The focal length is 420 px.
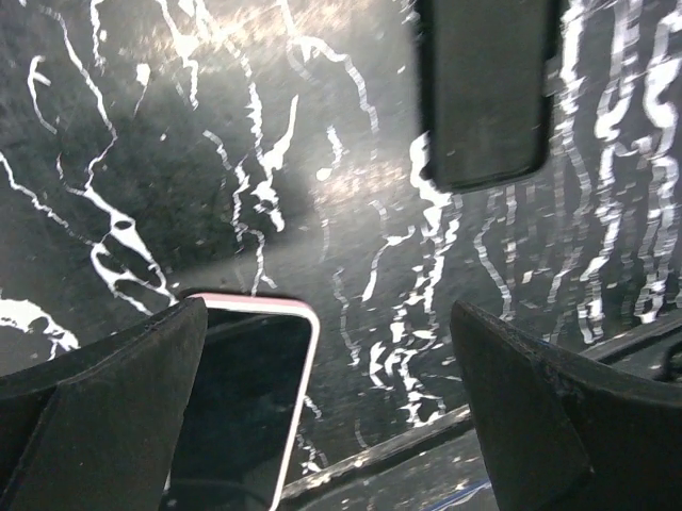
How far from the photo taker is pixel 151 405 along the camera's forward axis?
0.347ft

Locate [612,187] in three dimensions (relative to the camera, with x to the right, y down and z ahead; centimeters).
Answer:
(18.9, -4.8, 27.9)

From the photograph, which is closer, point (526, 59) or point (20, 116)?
point (20, 116)

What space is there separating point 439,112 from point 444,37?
3.5cm

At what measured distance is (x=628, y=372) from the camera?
0.369m

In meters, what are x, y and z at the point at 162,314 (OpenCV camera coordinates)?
(-0.051, 0.017, 0.124)

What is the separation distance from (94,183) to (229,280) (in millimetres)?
75

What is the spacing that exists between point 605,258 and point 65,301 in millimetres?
342

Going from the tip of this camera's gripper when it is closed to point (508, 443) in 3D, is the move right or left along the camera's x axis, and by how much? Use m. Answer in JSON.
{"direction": "right", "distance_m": 0.045}

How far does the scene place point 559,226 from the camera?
276 millimetres

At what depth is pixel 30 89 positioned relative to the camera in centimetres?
16.1

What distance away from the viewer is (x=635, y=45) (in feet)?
0.803

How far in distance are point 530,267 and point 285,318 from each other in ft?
0.562

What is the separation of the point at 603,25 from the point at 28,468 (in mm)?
310

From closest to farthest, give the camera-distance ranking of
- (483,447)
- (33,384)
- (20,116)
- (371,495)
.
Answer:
(33,384), (483,447), (20,116), (371,495)

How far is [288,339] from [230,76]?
5.19 inches

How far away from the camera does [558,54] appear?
230 mm

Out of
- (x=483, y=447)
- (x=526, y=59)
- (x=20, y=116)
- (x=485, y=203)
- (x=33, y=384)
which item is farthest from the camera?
(x=485, y=203)

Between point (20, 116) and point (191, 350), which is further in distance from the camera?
point (20, 116)

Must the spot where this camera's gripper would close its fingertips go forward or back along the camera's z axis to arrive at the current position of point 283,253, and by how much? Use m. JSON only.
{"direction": "forward", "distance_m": 0.070}

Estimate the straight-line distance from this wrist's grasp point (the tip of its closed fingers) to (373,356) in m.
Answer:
0.124

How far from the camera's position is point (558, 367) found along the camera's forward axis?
8.6cm

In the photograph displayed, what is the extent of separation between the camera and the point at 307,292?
231 millimetres

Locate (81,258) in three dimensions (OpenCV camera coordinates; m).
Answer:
(-0.114, 0.000, 0.188)

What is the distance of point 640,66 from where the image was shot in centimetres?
25.2

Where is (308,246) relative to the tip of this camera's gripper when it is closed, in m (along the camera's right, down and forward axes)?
(-0.011, -0.025, 0.073)
